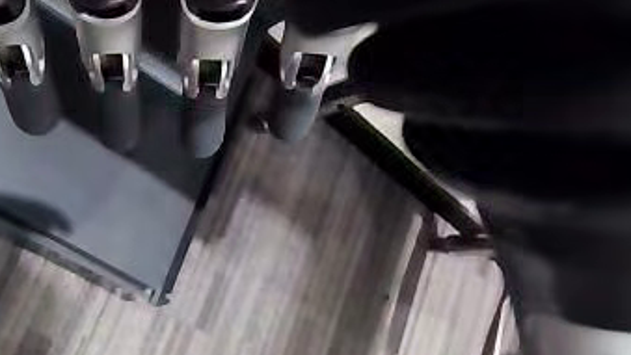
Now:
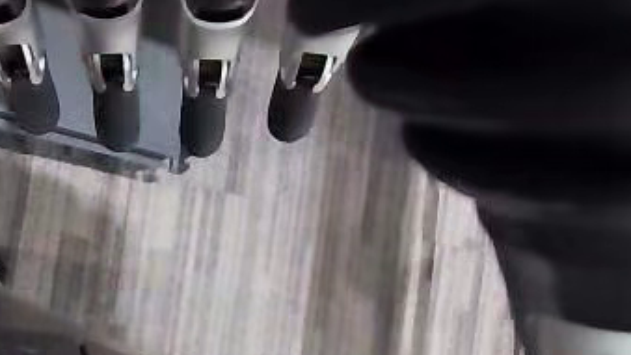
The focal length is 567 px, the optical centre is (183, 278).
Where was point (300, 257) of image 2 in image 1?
out of view
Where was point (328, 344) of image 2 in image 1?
out of view
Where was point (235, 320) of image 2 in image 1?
out of view
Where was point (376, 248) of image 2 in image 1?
out of view
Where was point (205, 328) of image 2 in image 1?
out of view
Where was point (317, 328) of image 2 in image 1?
out of view
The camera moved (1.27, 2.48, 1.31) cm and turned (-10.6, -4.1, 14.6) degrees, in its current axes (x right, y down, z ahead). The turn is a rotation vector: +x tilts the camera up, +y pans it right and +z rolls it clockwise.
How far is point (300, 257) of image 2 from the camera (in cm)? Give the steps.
Same point in image 1: out of view, so can't triangulate
Depth by eye ≈ 74.6 cm
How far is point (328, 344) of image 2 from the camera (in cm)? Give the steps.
Same point in image 1: out of view, so can't triangulate
Depth by eye ≈ 77.3 cm
